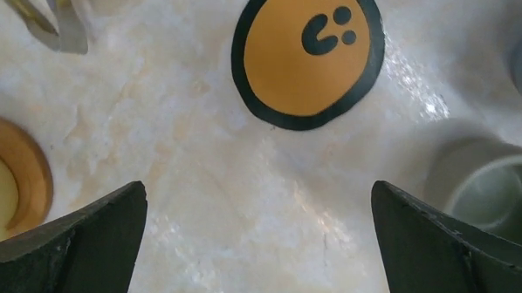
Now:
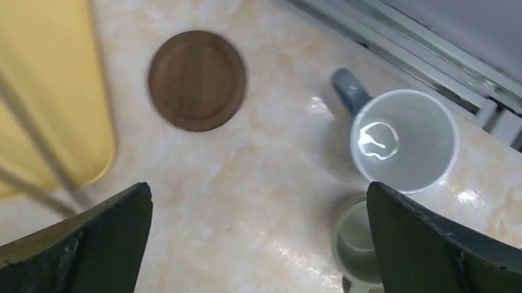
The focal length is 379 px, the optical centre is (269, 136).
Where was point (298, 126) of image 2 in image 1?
[437, 2]
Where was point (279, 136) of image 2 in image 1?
[401, 8]
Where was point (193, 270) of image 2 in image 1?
[203, 169]
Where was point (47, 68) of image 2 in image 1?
out of view
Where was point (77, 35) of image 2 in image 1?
out of view
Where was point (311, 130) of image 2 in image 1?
[456, 14]
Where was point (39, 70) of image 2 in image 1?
out of view
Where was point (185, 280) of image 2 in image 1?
[188, 178]
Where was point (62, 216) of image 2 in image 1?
[37, 32]
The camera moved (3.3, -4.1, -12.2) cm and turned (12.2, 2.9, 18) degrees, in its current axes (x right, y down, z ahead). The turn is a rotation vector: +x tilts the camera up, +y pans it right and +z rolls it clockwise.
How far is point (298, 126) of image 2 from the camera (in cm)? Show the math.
Same point in image 1: (437, 2)
Lens distortion: small
Without the rotation = (437, 2) rotated by (-12.2, -2.9, -18) degrees = (372, 50)
Shift in y = 50 − 126 = -76 px
Pixels from centre = 50 − 136 = -86 px
Depth = (focal length × move down − pixels from centre × move ahead) / shift = (379 × (-4.1) − (-86) × (-12.2)) / (-76) = (-1553.9 − 1049.2) / (-76) = -2603.1 / (-76) = 34.3 cm
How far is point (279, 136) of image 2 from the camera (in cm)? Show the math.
Same point in image 1: (401, 8)
Lens distortion: small
Without the rotation = (401, 8) rotated by (-12.2, -2.9, -18) degrees = (343, 64)
Shift in y = 64 − 136 = -72 px
Pixels from centre = 64 − 136 = -72 px
Depth = (focal length × move down − pixels from centre × move ahead) / shift = (379 × (-4.1) − (-72) × (-12.2)) / (-72) = (-1553.9 − 878.4) / (-72) = -2432.3 / (-72) = 33.8 cm
